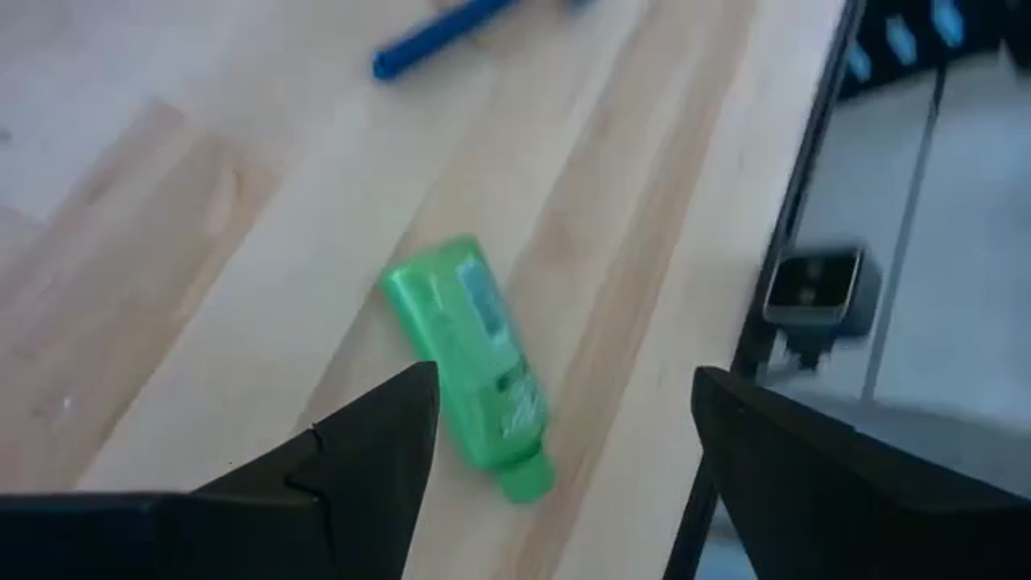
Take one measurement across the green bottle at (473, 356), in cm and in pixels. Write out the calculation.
Physical span ≈ 10.2 cm
Endpoints: (423, 251), (540, 497)
Apparent span = √((540 - 423)² + (497 - 251)²) = 272 px
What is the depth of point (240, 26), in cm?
17.0
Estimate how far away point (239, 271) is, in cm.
16.6
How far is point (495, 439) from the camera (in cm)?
18.4
